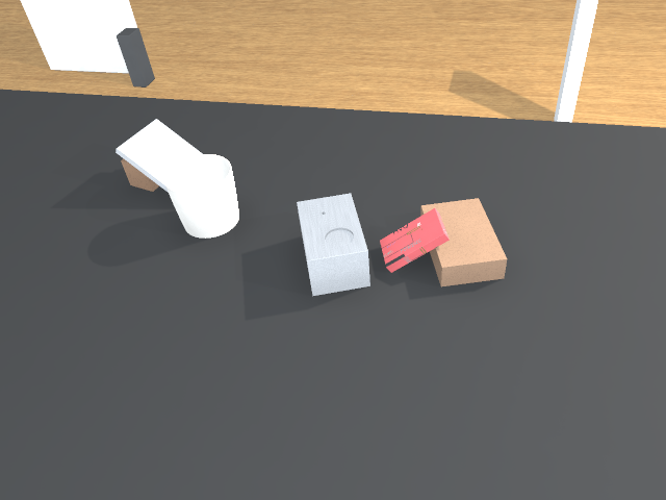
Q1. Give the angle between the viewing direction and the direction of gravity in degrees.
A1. 48°.

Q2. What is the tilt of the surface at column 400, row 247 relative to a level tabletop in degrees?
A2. 31°.

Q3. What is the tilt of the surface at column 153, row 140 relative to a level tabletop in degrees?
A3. 32°.

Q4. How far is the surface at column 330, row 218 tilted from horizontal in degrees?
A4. 1°.

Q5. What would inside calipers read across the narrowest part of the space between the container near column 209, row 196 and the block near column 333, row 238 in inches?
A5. 3.6in.

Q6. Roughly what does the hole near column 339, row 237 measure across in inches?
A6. 1.3in.

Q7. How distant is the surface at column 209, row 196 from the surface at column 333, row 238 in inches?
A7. 6.6in.

